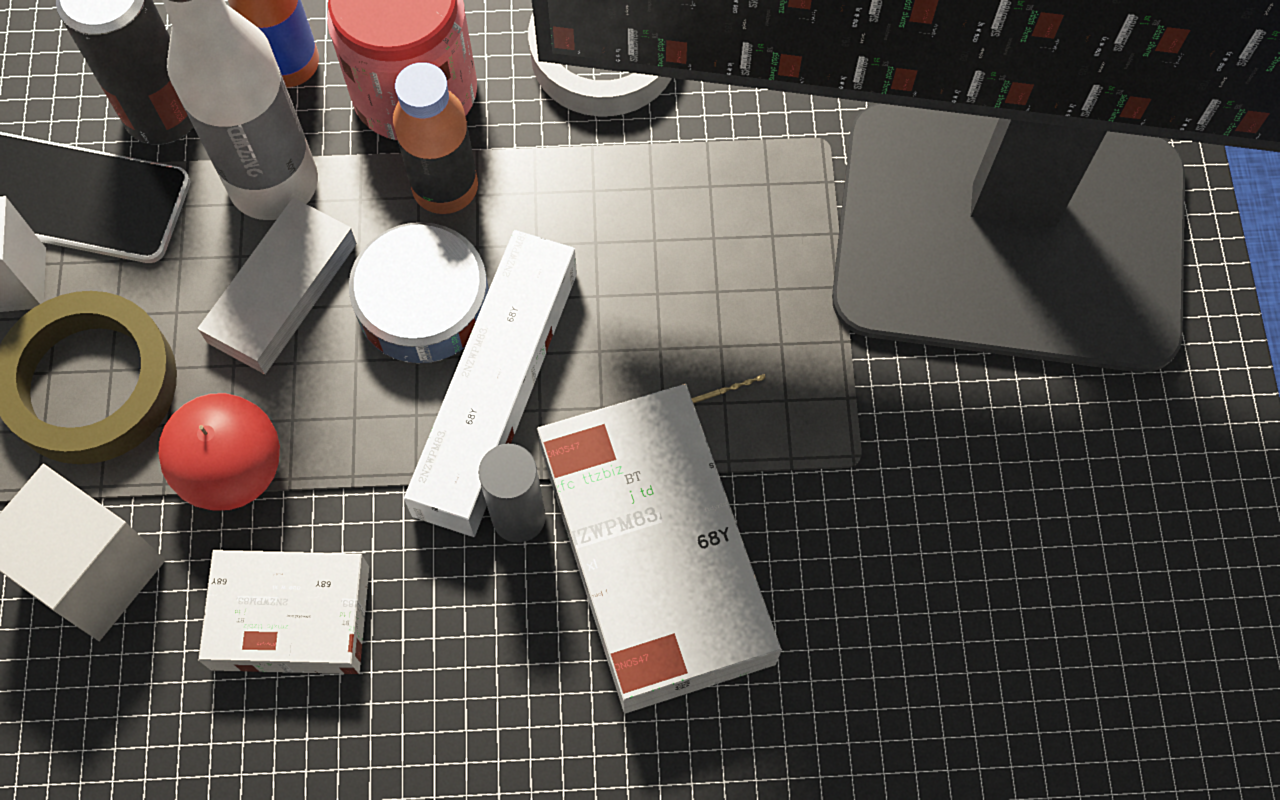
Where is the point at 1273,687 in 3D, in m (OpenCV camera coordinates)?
(0.369, 0.167, 0.898)

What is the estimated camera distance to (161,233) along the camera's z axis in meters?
0.994

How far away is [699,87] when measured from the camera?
1047 mm

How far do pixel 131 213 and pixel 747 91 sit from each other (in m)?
0.415

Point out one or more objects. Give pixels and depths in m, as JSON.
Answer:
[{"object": "box", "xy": [657, 548], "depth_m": 0.882}, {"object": "block", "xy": [278, 285], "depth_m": 0.965}]

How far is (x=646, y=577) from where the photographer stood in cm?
87.6

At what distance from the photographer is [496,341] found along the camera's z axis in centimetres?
93.5

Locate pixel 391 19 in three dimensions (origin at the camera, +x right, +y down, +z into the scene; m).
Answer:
(-0.151, -0.232, 0.940)

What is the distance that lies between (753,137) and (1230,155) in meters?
0.931

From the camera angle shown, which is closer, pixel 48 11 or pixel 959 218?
pixel 959 218

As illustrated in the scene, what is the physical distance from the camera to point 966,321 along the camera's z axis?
0.969 m

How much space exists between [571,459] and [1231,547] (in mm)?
401

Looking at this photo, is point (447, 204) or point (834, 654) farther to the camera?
point (447, 204)

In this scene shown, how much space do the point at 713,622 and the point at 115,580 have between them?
1.123ft

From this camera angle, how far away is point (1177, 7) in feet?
2.489

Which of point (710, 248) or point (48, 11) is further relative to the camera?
point (48, 11)

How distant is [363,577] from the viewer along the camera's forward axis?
906mm

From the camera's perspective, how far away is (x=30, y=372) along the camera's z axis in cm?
96.2
